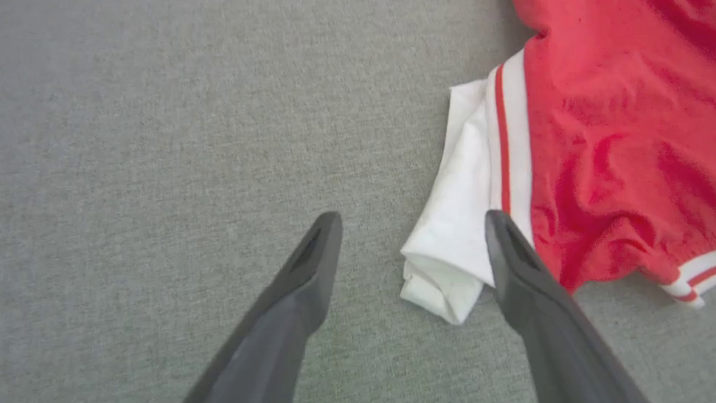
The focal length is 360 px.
depth check: the spot at pixel (234,53) vs the spot at pixel (529,9), which is farther -> The spot at pixel (234,53).
Estimate the distance that separates the spot at pixel (234,53) and the spot at pixel (608,19). Answer in millimetres. Roughly is fine. -> 222 mm.
How far is the spot at pixel (608,19) from where the picture was taken? Answer in millimetres. Roughly is fine. -> 197 mm.
